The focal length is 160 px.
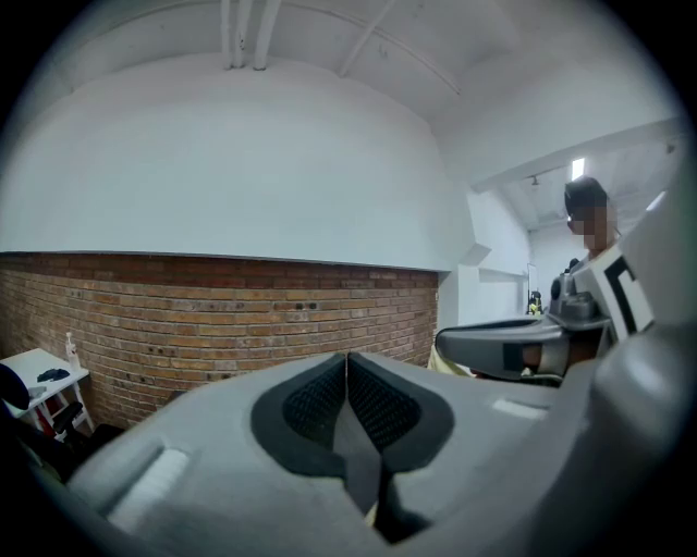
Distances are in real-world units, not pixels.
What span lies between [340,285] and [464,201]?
1.153 meters

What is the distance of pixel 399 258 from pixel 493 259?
70.21 inches

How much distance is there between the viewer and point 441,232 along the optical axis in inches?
46.69

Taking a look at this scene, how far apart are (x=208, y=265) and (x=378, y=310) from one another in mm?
974

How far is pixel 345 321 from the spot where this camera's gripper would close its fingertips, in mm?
848

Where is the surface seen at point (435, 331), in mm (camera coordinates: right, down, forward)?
(741, 484, 1284)

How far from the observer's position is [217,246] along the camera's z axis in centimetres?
55.7

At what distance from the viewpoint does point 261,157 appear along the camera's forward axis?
633mm

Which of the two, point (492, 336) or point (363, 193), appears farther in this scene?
point (363, 193)

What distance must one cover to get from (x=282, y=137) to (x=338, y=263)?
2.436 ft

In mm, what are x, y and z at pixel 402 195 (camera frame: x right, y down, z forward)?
(358, -541, 1013)

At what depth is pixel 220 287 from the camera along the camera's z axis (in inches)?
25.80

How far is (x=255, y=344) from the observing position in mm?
714

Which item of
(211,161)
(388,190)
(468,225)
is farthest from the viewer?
(468,225)

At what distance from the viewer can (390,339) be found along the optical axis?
1067 mm

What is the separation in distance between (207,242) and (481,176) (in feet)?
6.066

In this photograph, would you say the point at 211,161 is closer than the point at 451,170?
Yes

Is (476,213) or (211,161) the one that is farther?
(476,213)

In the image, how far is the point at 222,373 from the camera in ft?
2.057

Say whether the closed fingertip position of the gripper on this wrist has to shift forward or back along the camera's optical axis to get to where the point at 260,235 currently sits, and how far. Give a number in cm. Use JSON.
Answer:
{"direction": "forward", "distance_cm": 52.9}

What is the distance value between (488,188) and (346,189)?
4.265 ft

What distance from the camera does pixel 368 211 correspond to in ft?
2.900

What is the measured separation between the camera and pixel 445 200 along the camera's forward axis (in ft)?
4.116

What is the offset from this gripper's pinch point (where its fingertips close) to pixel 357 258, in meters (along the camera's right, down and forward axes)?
(0.037, -0.142, 0.731)

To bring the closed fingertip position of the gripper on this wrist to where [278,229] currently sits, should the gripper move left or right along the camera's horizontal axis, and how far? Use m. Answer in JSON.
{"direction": "left", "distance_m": 0.318}

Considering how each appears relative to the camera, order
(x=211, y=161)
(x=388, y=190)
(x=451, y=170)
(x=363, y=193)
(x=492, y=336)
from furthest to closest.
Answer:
(x=451, y=170) > (x=388, y=190) > (x=363, y=193) > (x=211, y=161) > (x=492, y=336)

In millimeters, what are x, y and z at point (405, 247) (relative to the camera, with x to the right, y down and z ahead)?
(355, -176, 994)
